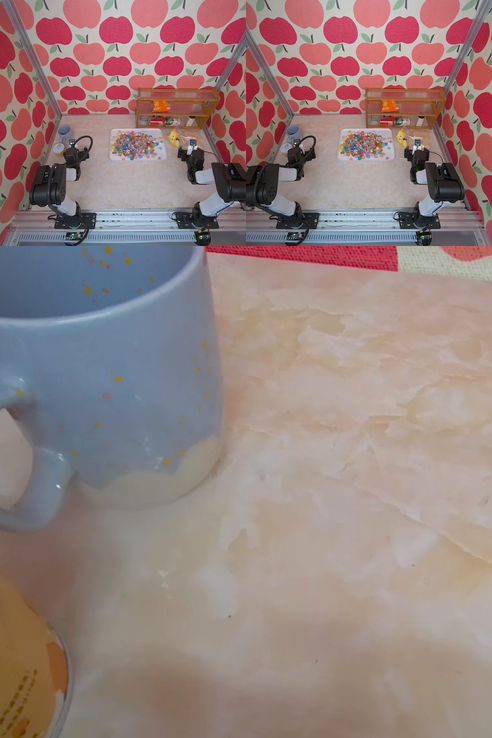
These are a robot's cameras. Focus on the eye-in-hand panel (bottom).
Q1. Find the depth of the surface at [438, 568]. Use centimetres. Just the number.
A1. 17.6

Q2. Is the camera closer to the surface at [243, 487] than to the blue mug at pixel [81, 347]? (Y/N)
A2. N.

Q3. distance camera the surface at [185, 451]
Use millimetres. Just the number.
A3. 187

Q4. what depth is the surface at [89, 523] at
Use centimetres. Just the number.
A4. 21.1

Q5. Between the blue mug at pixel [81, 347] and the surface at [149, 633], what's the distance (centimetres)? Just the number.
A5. 9.9

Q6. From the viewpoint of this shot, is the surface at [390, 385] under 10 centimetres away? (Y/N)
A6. N.

